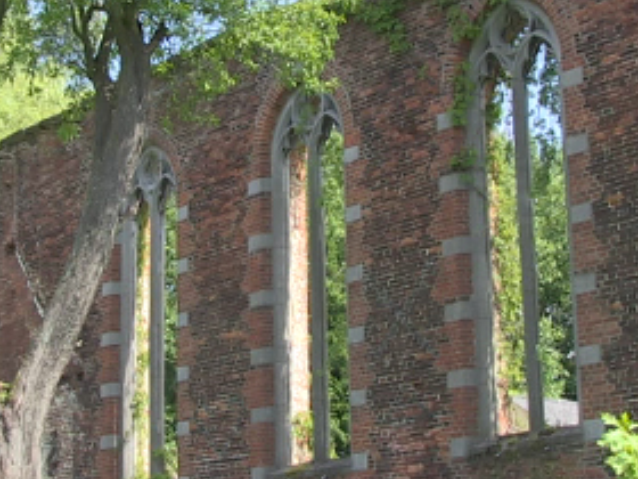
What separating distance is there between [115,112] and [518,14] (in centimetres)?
379

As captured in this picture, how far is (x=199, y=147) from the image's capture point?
16.5m

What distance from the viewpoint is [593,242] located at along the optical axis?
1237cm

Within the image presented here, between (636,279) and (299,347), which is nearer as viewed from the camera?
(636,279)

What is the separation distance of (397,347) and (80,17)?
13.7 feet

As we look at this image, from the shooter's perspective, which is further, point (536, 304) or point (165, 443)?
point (165, 443)

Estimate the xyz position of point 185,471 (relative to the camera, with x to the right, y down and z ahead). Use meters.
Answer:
(-1.42, 2.46, 15.70)

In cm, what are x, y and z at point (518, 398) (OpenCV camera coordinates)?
(265, 211, 1994)

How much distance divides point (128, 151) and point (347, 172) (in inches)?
105

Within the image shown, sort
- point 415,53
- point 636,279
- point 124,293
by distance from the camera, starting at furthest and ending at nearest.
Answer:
point 124,293, point 415,53, point 636,279

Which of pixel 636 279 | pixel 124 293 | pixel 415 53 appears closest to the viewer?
pixel 636 279

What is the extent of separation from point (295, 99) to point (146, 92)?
280cm

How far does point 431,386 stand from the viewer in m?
13.4

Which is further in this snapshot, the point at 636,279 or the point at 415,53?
the point at 415,53

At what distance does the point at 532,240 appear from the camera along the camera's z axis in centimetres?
1287

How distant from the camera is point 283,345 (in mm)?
15180

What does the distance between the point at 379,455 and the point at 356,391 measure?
685mm

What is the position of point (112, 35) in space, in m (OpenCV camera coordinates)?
(-1.84, -1.82, 13.17)

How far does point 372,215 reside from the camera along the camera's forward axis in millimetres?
14240

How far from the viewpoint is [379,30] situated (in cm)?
1459

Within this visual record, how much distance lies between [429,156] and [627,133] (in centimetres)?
218

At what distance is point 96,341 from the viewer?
17399 millimetres

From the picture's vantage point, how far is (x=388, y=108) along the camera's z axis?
1439 cm
